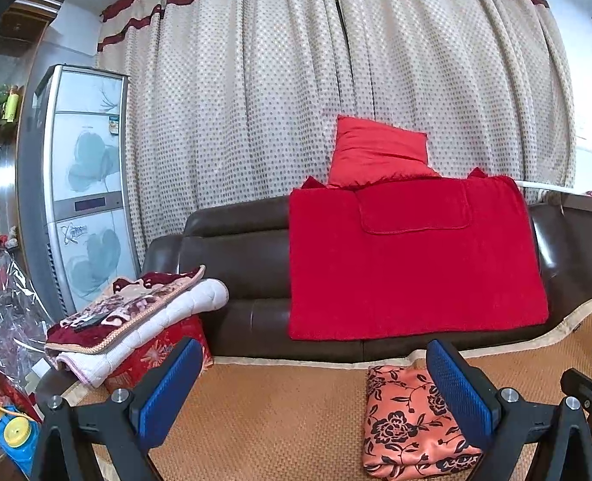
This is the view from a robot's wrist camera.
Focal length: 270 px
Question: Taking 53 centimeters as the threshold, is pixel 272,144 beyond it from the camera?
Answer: Yes.

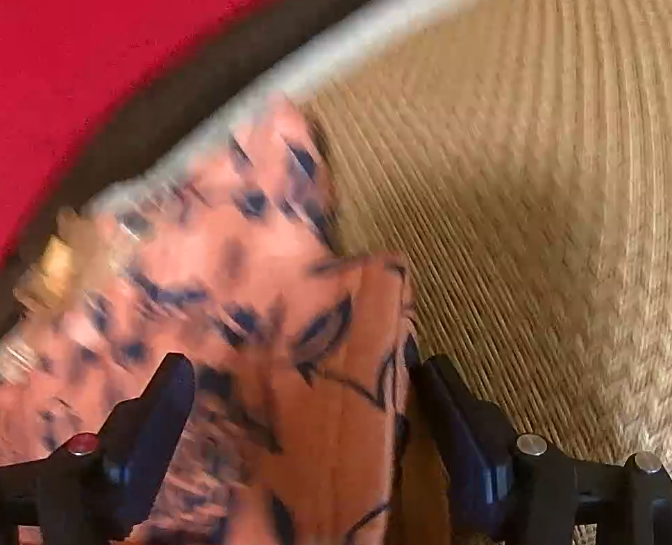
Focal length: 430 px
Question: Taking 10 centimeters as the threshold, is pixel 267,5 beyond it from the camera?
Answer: Yes.

